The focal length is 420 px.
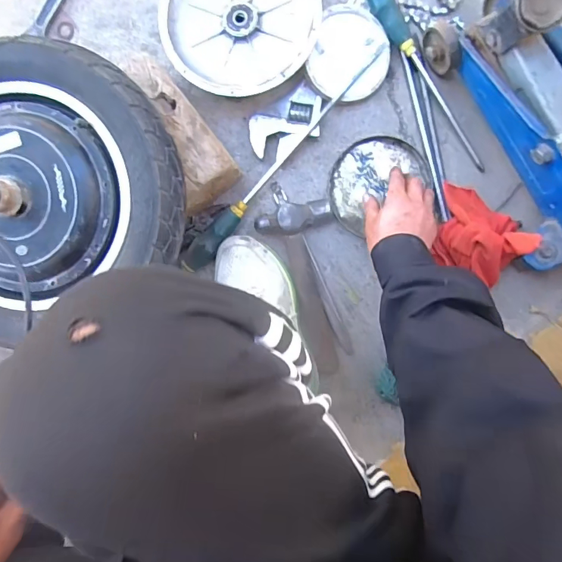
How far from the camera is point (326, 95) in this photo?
1.953 feet

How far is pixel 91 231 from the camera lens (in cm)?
50.1

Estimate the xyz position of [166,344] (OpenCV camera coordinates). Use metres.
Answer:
(-0.045, 0.025, 0.168)

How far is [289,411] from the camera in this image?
0.751 feet

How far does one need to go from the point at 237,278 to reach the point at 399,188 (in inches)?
9.64

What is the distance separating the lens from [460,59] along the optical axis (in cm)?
55.6

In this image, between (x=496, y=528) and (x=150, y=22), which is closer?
(x=496, y=528)

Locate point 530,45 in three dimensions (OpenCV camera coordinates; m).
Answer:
(0.293, -0.277, 0.498)

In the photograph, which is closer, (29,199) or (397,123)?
(29,199)

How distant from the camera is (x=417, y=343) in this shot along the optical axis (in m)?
0.399

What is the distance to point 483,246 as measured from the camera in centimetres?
56.2

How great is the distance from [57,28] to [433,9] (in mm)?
552

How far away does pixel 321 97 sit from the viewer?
602mm

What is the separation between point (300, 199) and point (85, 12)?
430 millimetres

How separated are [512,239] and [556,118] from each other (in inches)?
6.12

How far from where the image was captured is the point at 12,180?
1.561 ft

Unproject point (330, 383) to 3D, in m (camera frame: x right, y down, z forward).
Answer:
(0.075, 0.157, 0.652)

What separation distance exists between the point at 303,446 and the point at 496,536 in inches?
4.50

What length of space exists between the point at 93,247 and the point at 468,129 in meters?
0.536

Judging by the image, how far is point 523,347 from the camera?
0.371 m

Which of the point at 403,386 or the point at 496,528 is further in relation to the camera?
the point at 403,386

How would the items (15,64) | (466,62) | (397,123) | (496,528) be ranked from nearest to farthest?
(496,528) < (15,64) < (466,62) < (397,123)

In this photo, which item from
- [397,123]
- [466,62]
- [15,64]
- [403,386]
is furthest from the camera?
[397,123]
